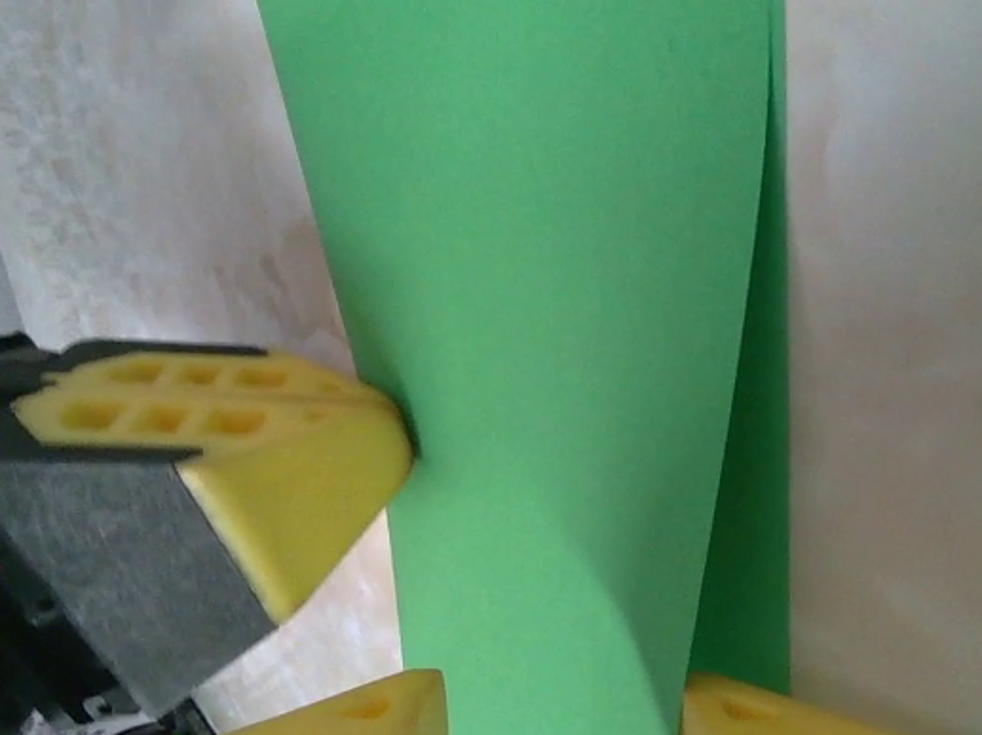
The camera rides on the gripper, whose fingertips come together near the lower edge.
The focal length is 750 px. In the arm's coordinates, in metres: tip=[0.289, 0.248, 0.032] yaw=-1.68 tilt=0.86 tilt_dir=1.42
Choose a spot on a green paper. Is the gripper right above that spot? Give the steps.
Green paper: at (528, 141)
Going straight down, the gripper lands at: (666, 637)
Error right in the image ≈ -0.028 m
Error up in the image ≈ 0.065 m
Image right, in the arm's axes = (cos(yaw), sin(yaw)) = (cos(-1.68), sin(-1.68)) = (-0.109, -0.994)
Image up, in the arm's axes = (-sin(yaw), cos(yaw)) = (0.994, -0.109)
Move = error right × image right + error up × image up = -0.028 × (-0.109, -0.994) + 0.065 × (0.994, -0.109) = (0.068, 0.021) m
Goal = tip + move = (0.289, 0.248) + (0.068, 0.021) = (0.357, 0.269) m
Length of the move = √(0.068² + 0.021²) = 0.071 m
Lined up (within 0.02 m)? 0.071 ≥ 0.02, so no
